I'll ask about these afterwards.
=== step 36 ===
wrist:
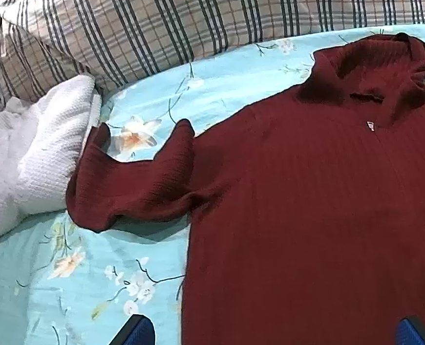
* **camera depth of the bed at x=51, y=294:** 12.9 inches
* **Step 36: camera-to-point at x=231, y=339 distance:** 8.6 inches
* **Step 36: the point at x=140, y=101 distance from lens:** 23.7 inches
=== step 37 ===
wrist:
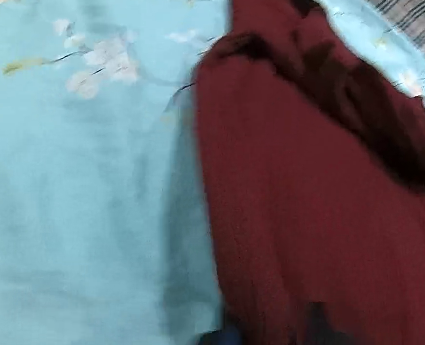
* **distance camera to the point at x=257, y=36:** 10.6 inches
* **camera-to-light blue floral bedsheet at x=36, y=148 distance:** 5.4 inches
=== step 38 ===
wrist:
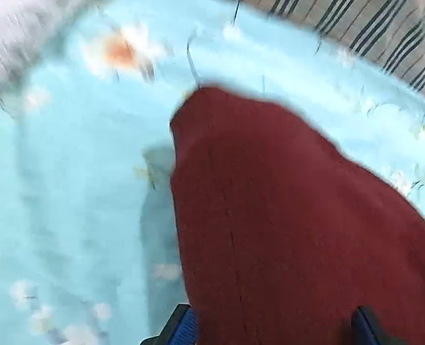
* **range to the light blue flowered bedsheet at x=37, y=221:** 6.5 inches
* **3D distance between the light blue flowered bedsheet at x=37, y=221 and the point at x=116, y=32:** 9.6 inches
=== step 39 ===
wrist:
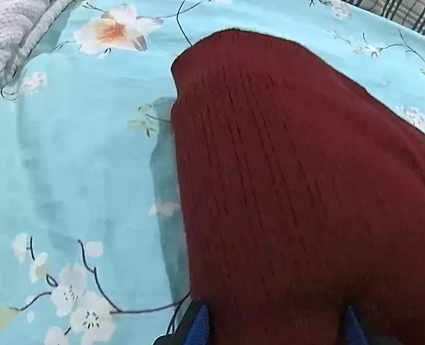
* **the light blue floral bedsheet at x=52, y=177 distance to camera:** 7.2 inches
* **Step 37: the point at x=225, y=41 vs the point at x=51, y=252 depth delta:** 5.5 inches
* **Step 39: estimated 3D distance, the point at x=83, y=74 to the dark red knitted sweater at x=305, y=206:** 9.5 inches
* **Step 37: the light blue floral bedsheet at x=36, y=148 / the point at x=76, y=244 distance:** 2.2 inches
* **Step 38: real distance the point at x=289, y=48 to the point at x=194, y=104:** 11.2 inches
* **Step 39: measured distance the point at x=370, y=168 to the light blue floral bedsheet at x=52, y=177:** 7.5 inches
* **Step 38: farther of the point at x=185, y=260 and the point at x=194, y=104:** the point at x=194, y=104
